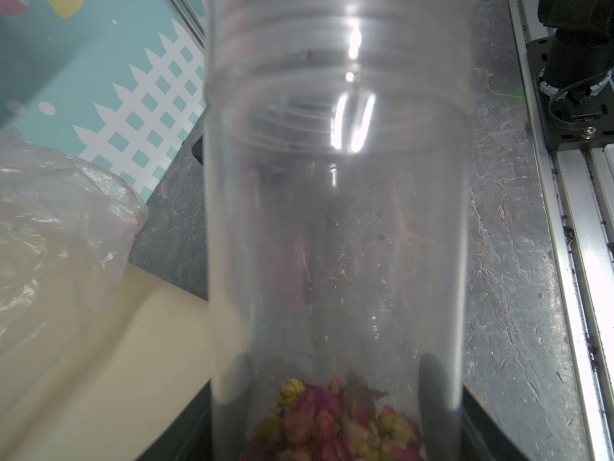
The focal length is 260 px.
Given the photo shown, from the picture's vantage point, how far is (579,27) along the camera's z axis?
0.219 metres

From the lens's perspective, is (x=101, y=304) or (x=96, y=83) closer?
(x=101, y=304)

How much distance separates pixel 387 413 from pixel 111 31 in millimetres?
805

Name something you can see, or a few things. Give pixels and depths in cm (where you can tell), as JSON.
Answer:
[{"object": "moldy dried flower tea", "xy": [332, 419], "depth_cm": 5.9}, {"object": "clear jar", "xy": [336, 240]}]

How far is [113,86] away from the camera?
1.936ft

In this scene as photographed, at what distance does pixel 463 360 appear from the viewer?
0.224 metres

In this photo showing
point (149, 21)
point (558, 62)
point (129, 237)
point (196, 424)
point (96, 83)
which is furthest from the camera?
point (149, 21)

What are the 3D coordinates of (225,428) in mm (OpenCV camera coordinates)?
(-24, 57, 83)

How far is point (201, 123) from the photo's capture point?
69.2cm

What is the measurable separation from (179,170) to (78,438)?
0.528 metres

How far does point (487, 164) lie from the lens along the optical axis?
0.299m

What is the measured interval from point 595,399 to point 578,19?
31.9cm

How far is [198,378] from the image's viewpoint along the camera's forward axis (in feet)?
0.851

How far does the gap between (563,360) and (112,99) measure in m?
0.824

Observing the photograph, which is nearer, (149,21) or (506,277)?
(506,277)

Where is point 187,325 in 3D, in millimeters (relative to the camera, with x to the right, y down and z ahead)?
(-107, 81, 251)

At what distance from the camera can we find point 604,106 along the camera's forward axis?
0.840ft

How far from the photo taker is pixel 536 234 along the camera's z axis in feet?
0.791
